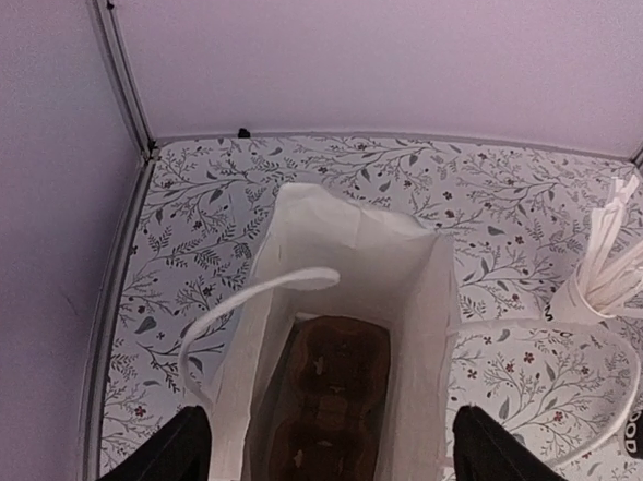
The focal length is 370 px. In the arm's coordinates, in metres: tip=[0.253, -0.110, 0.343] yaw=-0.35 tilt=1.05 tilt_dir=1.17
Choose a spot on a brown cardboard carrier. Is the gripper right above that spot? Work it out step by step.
Brown cardboard carrier: at (325, 404)
Spot straight below the gripper: (307, 455)
Gap right in the picture ~ 0.019 m
Gap up in the picture ~ 0.056 m
Picture right, in the arm's axes = (cos(yaw), sin(yaw)) = (cos(-0.35), sin(-0.35)) = (0.939, -0.343)
Picture up, in the arm's axes = (-sin(yaw), cos(yaw)) = (0.343, 0.939)
Move = gap right * picture right + gap up * picture up = 0.019 * (0.939, -0.343) + 0.056 * (0.343, 0.939) = (0.037, 0.046) m
Target = tip + move = (0.253, -0.110) + (0.037, 0.046) = (0.290, -0.064) m
Length of the move = sqrt(0.037**2 + 0.046**2) = 0.059 m
Lined up (within 0.02 m)? 0.059 >= 0.02, so no
